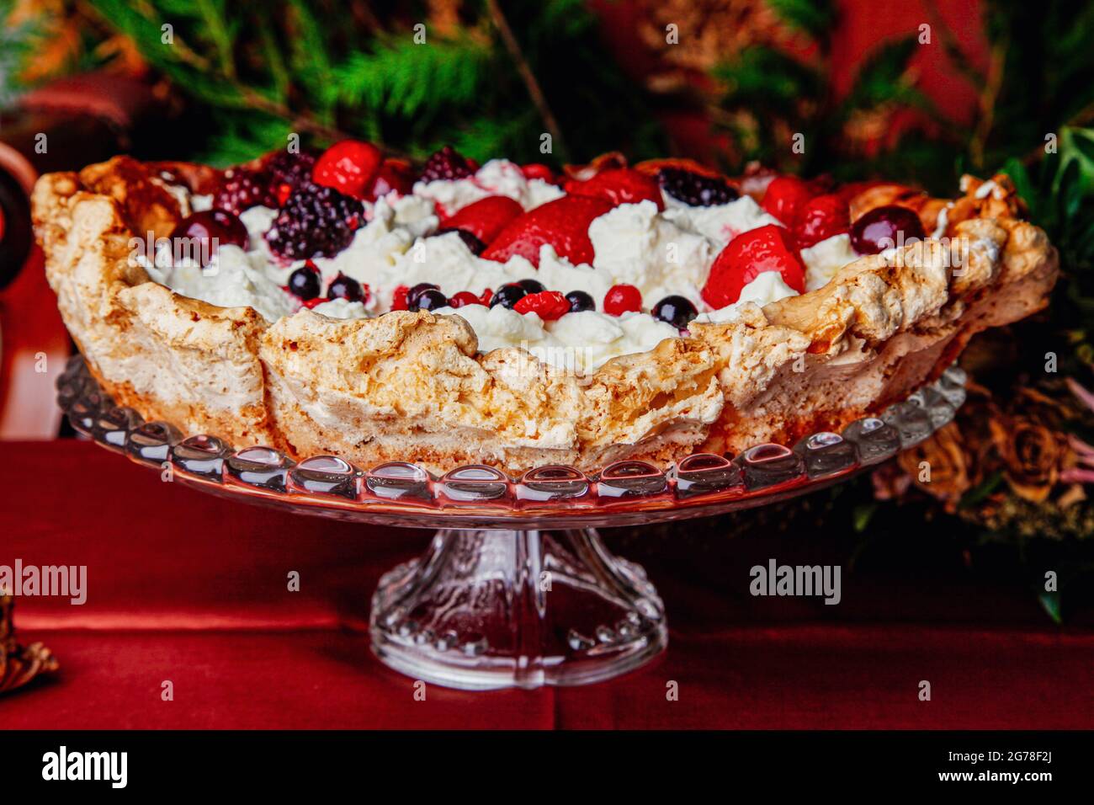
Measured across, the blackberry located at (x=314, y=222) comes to 2.4 cm.
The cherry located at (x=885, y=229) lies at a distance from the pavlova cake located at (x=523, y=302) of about 12.9 cm.
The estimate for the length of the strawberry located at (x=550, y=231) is 4.3 cm.
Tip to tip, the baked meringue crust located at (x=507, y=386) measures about 26.8 cm.
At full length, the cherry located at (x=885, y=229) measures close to 2.3 cm.
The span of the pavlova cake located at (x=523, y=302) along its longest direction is 29.1 cm.
